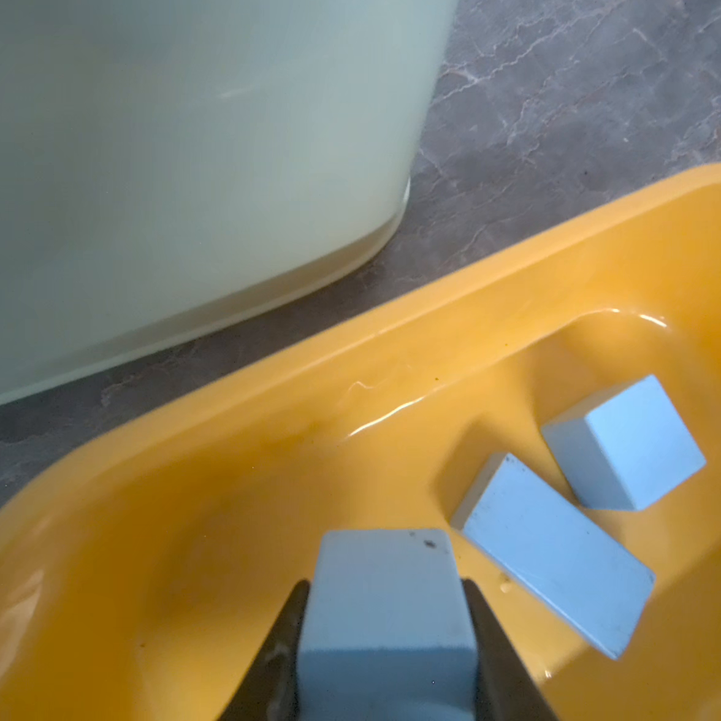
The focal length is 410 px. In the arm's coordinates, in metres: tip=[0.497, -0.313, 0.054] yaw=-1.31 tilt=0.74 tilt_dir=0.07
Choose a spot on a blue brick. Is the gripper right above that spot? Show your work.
Blue brick: pixel (389, 645)
Going straight down, the gripper lands at: (384, 588)
Offset right in the image ≈ -0.005 m
Offset up in the image ≈ 0.000 m
Image right, in the arm's axes = (cos(yaw), sin(yaw)) = (cos(-1.31), sin(-1.31)) = (0.258, -0.966)
Image up, in the arm's axes = (-sin(yaw), cos(yaw)) = (0.966, 0.258)
Move = offset right × image right + offset up × image up = -0.005 × (0.258, -0.966) + 0.000 × (0.966, 0.258) = (-0.001, 0.005) m
Target = tip + move = (0.497, -0.313) + (-0.001, 0.005) = (0.496, -0.308) m
Length of the move = √((-0.001)² + 0.005²) = 0.005 m
Lined up (within 0.02 m)? 0.005 < 0.02, so yes
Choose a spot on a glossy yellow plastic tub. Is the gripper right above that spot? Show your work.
Glossy yellow plastic tub: pixel (103, 607)
Going straight down, the gripper lands at: (384, 588)
Offset right in the image ≈ -0.069 m
Offset up in the image ≈ -0.007 m
Image right, in the arm's axes = (cos(yaw), sin(yaw)) = (cos(-1.31), sin(-1.31)) = (0.258, -0.966)
Image up, in the arm's axes = (-sin(yaw), cos(yaw)) = (0.966, 0.258)
Move = offset right × image right + offset up × image up = -0.069 × (0.258, -0.966) + (-0.007) × (0.966, 0.258) = (-0.025, 0.065) m
Target = tip + move = (0.497, -0.313) + (-0.025, 0.065) = (0.472, -0.248) m
Length of the move = √((-0.025)² + 0.065²) = 0.070 m
Lined up (within 0.02 m)? 0.070 ≥ 0.02, so no
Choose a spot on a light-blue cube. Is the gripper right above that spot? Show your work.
Light-blue cube: pixel (622, 446)
Going straight down, the gripper lands at: (384, 588)
Offset right in the image ≈ 0.074 m
Offset up in the image ≈ 0.031 m
Image right, in the arm's axes = (cos(yaw), sin(yaw)) = (cos(-1.31), sin(-1.31)) = (0.258, -0.966)
Image up, in the arm's axes = (-sin(yaw), cos(yaw)) = (0.966, 0.258)
Move = offset right × image right + offset up × image up = 0.074 × (0.258, -0.966) + 0.031 × (0.966, 0.258) = (0.049, -0.063) m
Target = tip + move = (0.497, -0.313) + (0.049, -0.063) = (0.546, -0.376) m
Length of the move = √(0.049² + (-0.063)²) = 0.080 m
Lined up (within 0.02 m)? 0.080 ≥ 0.02, so no
